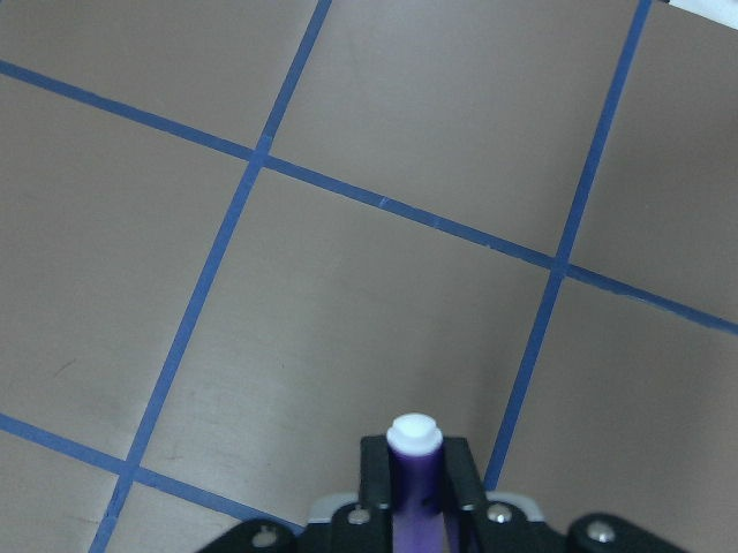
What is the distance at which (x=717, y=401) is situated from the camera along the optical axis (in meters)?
0.389

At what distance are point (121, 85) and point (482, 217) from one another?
293 mm

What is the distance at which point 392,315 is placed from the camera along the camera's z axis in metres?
0.390

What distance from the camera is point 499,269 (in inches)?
15.66

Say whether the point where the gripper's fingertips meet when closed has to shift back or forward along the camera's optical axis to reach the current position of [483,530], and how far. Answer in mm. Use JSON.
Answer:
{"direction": "back", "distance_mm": 54}

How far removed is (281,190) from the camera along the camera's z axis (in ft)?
1.315

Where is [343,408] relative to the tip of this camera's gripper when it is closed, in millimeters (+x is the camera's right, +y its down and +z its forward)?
(-33, 35, 219)

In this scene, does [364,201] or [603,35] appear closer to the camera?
[364,201]

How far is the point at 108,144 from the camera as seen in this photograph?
40.1 centimetres

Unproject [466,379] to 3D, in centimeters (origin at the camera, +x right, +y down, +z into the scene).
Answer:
(6.8, 7.3, 38.5)

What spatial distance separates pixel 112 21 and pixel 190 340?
25.8 centimetres

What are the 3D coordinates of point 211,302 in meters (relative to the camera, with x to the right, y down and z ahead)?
(-0.116, 0.017, 0.387)

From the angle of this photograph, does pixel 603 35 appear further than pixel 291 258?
Yes

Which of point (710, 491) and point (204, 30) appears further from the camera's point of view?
point (204, 30)

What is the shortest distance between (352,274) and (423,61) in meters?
0.178

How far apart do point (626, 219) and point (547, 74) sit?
13.0cm

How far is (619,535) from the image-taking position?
104mm

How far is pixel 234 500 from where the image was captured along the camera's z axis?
36.8 cm

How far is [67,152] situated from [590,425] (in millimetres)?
434

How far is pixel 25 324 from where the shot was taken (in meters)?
0.380

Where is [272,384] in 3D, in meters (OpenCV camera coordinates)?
(-0.071, 0.075, 0.380)

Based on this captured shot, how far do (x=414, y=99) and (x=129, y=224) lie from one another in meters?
0.234

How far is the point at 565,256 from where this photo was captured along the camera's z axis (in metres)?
0.401

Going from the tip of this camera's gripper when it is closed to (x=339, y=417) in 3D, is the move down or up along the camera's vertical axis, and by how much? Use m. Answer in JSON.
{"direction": "down", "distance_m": 0.041}

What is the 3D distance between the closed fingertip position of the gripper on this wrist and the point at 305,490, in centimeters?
23.6
